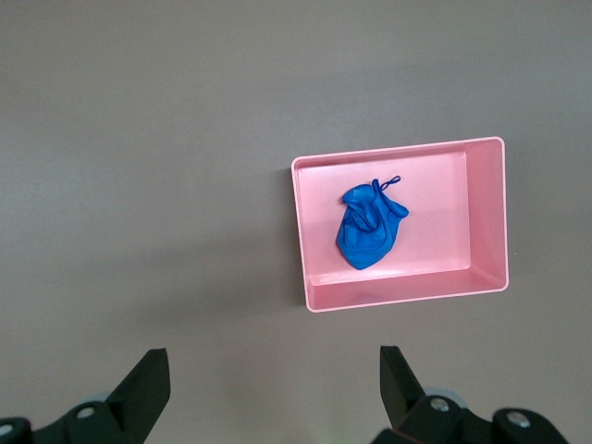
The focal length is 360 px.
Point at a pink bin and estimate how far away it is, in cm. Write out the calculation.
Position in the image: (397, 296)
Edge pixels: (299, 235), (505, 213)
Apparent size = √((505 − 299)² + (235 − 213)²) = 207 px
Real size ≈ 33.1 cm
Distance = focal length × real size ÷ apparent size = 360 × 33.1 ÷ 207 = 57.6 cm
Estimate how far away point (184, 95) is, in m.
0.603
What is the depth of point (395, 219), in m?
0.617
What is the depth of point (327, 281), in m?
0.651
